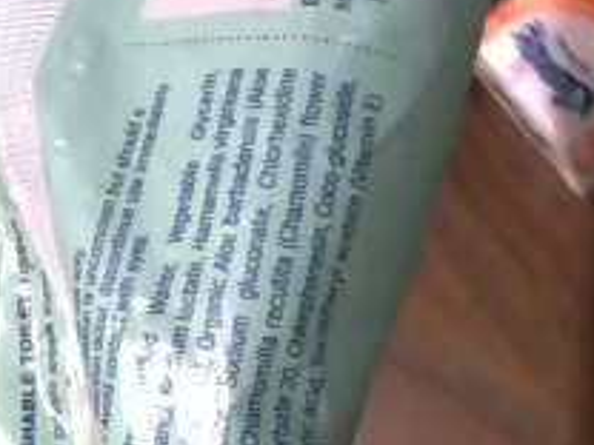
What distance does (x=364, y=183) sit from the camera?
8.9cm

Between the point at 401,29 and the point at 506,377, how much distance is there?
0.555 ft

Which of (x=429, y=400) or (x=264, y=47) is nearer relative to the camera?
(x=264, y=47)

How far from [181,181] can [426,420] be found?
0.172 metres

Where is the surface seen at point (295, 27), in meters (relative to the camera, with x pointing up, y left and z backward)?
(0.019, 0.000, -0.092)

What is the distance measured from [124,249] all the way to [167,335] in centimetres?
1.1

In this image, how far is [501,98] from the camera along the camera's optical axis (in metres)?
0.250

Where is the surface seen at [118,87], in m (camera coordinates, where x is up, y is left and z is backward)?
(0.015, 0.019, -0.099)

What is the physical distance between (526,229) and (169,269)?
182 mm

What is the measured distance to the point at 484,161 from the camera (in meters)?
0.264

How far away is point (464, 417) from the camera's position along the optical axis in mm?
244

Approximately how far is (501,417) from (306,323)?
17.0 centimetres

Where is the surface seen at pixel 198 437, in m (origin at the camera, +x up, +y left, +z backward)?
(-0.019, 0.009, -0.081)

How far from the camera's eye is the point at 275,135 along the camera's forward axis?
89 mm

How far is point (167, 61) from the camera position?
9.6 cm

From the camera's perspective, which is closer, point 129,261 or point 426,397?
point 129,261

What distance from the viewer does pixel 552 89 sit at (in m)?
0.234

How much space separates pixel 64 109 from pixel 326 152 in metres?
0.033

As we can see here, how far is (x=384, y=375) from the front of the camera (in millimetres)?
255

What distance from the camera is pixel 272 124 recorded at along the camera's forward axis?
0.293ft
